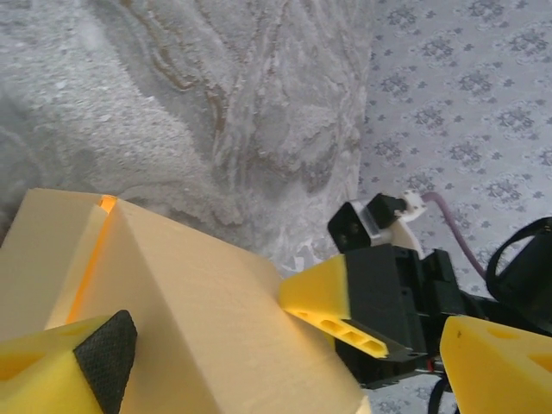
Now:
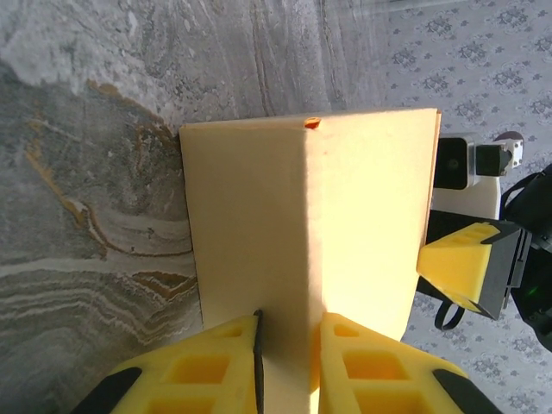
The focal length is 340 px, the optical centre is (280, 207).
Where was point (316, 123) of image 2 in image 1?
moved
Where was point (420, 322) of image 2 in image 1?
hidden
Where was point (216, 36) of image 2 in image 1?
out of view
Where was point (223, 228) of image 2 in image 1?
out of view
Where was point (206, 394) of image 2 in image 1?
on the gripper
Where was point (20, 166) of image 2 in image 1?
out of view
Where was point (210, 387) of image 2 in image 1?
on the gripper
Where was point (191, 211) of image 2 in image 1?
out of view
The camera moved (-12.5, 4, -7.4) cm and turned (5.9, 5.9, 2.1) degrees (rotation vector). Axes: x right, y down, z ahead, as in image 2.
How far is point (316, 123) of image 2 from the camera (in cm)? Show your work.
In image 1: it moved, so can't triangulate
Depth by eye ≈ 7.5 cm
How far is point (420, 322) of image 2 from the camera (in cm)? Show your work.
In image 1: hidden, so can't triangulate
Depth by eye ≈ 72.2 cm
